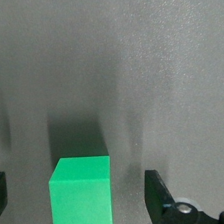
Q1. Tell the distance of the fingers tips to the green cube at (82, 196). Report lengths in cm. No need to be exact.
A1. It measures 3 cm.

